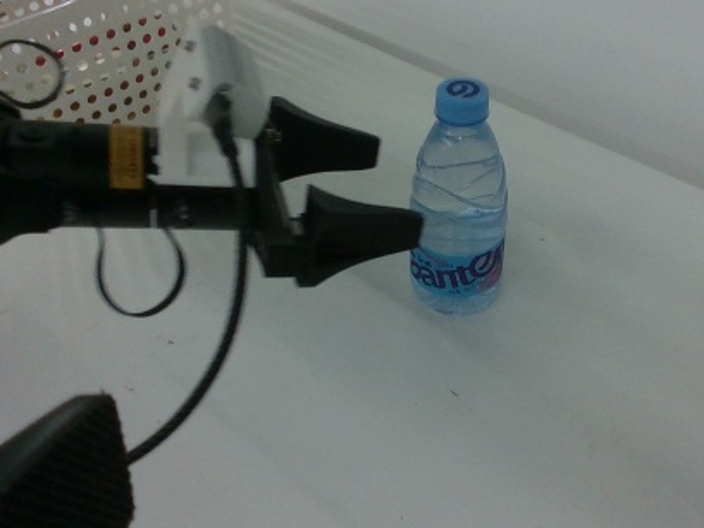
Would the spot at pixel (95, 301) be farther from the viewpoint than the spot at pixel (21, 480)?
yes
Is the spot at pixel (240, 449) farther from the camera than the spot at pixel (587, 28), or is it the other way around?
the spot at pixel (587, 28)
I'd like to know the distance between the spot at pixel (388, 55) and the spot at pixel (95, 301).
approximately 39.8 centimeters
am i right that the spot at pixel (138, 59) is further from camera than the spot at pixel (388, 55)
no
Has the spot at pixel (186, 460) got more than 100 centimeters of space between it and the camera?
no
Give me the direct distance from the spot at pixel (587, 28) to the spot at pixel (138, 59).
approximately 39.4 centimeters
